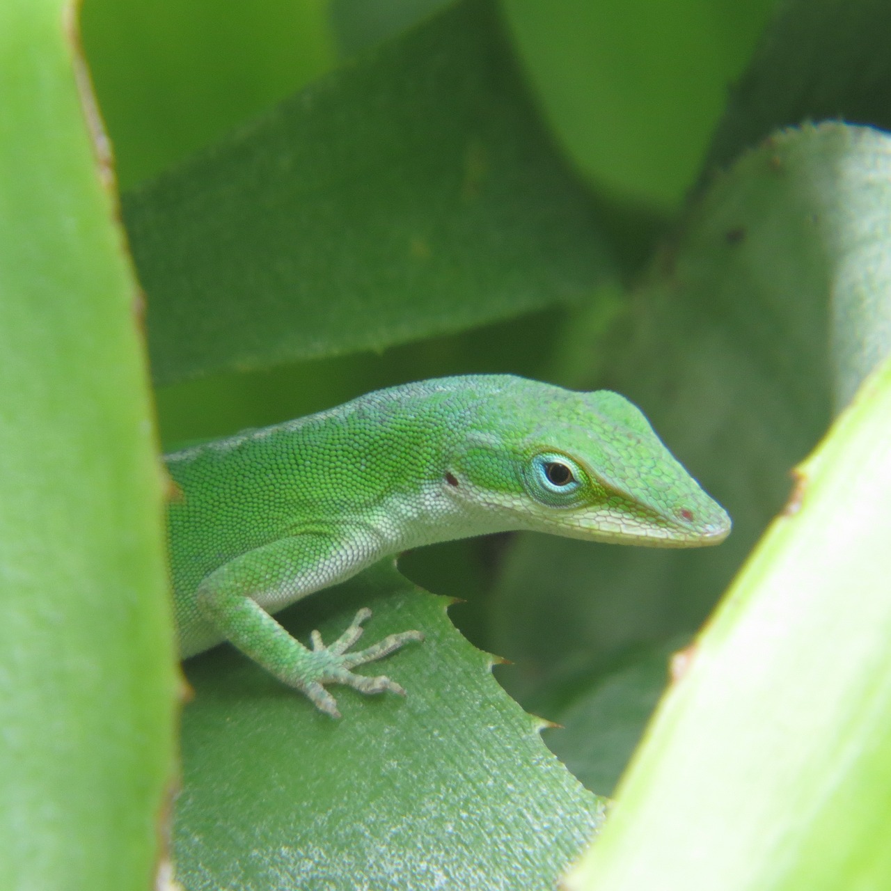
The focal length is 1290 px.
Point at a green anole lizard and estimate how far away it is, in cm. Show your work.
Position in the image: (401, 503)
Opposite edges: (175, 562), (660, 441)
Apparent size = sqrt((660 - 175)^2 + (562 - 441)^2) = 500 px
Real size: about 3.3 cm
Depth = focal length * real size / apparent size = 1290 * 3.3 / 500 = 8.5 cm
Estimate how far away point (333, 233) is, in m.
0.09
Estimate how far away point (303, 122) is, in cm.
8.5
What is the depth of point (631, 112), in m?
0.10
